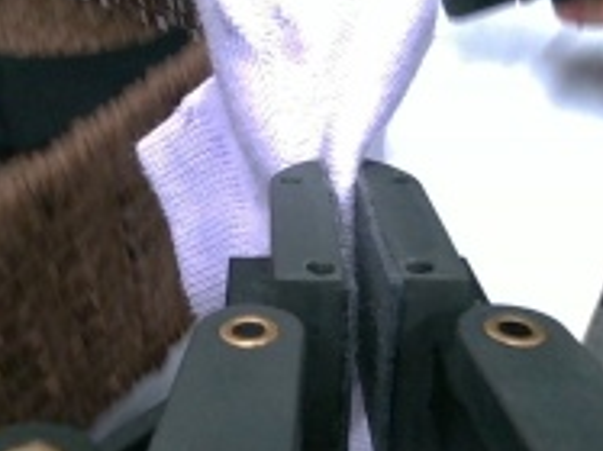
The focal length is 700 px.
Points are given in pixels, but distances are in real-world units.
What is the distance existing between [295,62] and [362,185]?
32 mm

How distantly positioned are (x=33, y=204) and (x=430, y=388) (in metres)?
0.118

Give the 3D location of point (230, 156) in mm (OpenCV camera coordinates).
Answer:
(-15, -14, 140)

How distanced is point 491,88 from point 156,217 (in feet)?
0.880

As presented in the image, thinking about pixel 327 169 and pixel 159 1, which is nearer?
pixel 327 169

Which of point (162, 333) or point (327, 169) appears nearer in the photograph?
point (327, 169)

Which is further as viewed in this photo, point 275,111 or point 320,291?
point 275,111

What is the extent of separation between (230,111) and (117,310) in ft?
0.379

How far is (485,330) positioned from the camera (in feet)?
0.239

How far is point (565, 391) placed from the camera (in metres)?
0.064

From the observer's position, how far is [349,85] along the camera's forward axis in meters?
0.124

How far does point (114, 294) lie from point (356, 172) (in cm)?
12.8

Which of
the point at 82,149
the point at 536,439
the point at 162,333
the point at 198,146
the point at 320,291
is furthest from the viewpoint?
the point at 162,333

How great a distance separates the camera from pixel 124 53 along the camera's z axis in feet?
1.253

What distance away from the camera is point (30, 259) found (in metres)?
0.177

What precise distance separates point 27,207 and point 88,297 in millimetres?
50

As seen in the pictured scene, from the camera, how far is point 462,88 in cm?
41.9

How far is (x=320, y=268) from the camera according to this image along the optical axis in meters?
0.082

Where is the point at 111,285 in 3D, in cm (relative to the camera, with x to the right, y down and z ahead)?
(-6.0, 1.8, 21.7)

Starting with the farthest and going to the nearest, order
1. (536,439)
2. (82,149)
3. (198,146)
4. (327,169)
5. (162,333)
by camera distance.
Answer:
(162,333)
(82,149)
(198,146)
(327,169)
(536,439)

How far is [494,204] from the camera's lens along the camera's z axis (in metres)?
0.355

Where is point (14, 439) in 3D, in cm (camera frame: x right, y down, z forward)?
(-2.5, 1.8, 5.9)

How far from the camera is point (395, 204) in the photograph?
9.8cm
